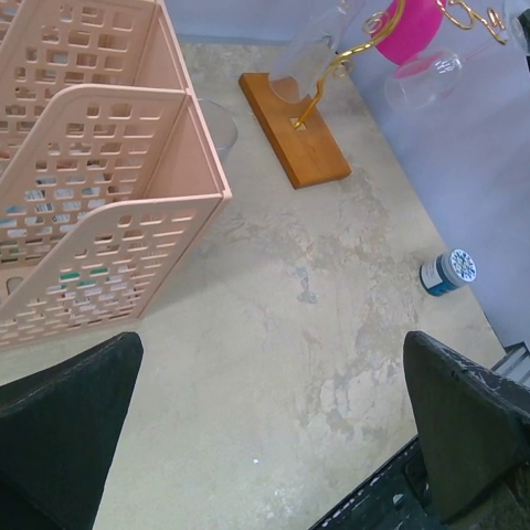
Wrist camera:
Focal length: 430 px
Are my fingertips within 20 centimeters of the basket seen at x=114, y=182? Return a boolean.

false

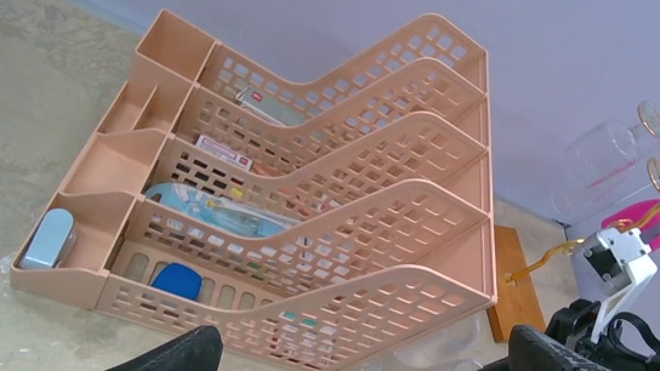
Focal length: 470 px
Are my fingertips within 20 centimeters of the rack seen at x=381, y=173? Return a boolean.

false

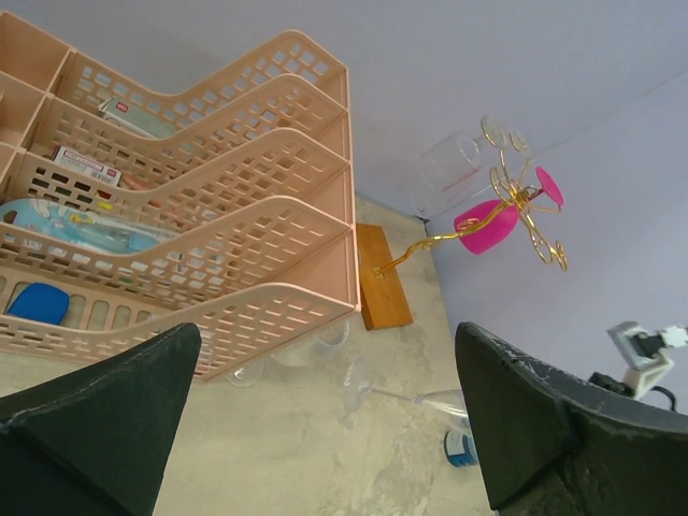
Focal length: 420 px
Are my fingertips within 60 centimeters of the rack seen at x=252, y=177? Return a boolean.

true

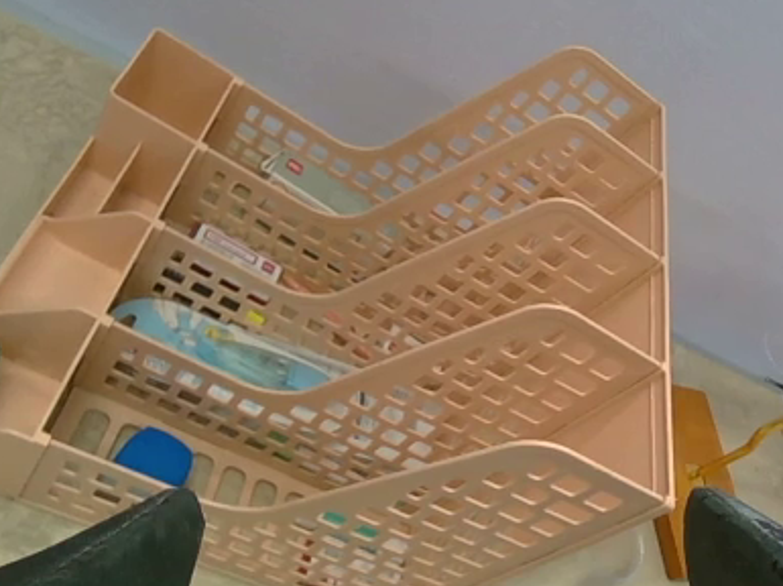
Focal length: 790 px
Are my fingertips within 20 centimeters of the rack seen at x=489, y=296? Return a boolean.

false

